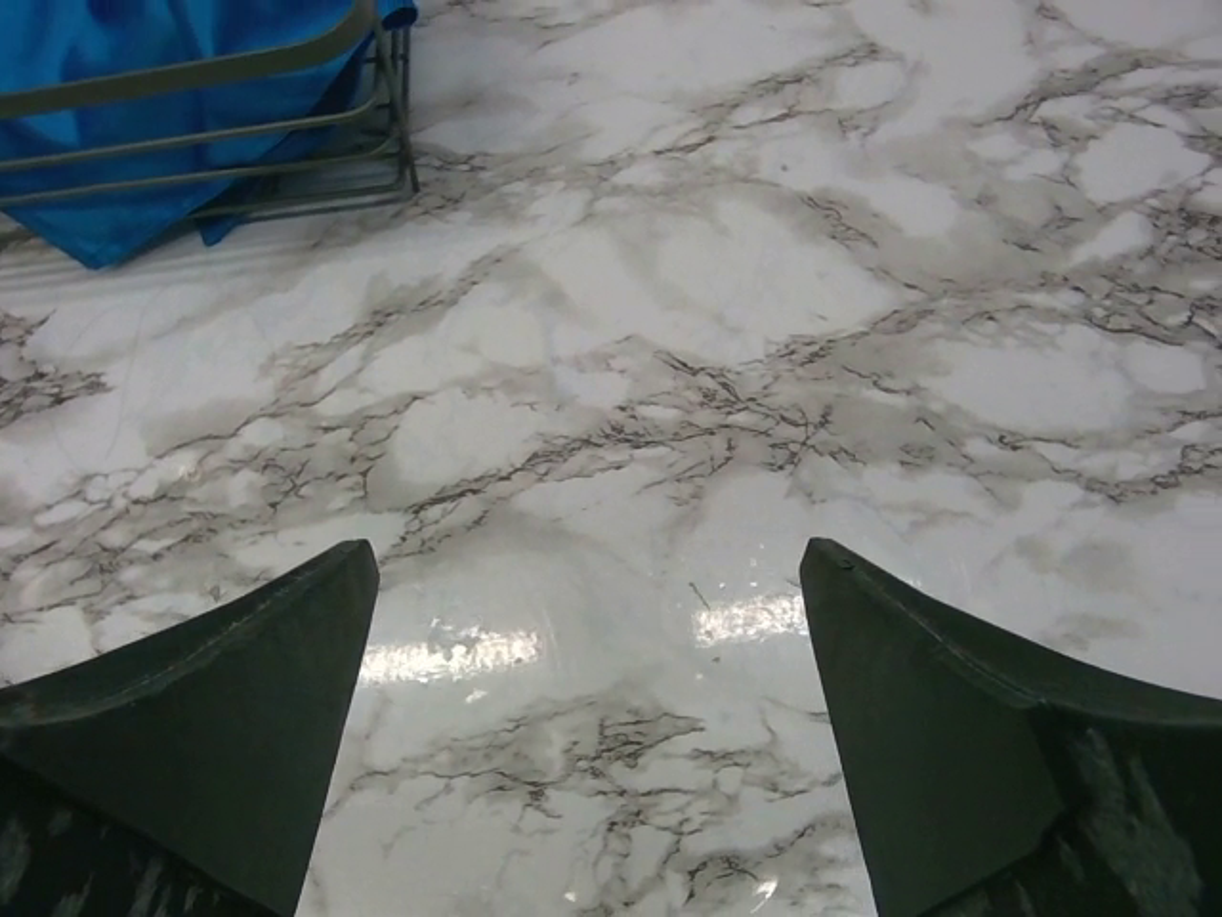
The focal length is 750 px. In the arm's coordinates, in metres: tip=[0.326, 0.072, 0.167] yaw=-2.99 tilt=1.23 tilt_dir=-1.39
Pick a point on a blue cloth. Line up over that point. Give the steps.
Blue cloth: at (52, 39)
Spot straight below the gripper: (643, 650)
Offset right in the image ~ -0.222 m
Offset up in the image ~ 0.230 m
Image right, in the arm's axes = (cos(yaw), sin(yaw)) = (cos(-2.99), sin(-2.99)) = (-0.989, -0.151)
Image up, in the arm's axes = (-sin(yaw), cos(yaw)) = (0.151, -0.989)
Move = offset right * image right + offset up * image up = -0.222 * (-0.989, -0.151) + 0.230 * (0.151, -0.989) = (0.254, -0.194) m
Goal = tip + move = (0.326, 0.072) + (0.254, -0.194) = (0.580, -0.122) m
Length of the move = sqrt(0.254**2 + (-0.194)**2) = 0.320 m
Lined up before the move (within 0.02 m)? 0.320 >= 0.02, so no
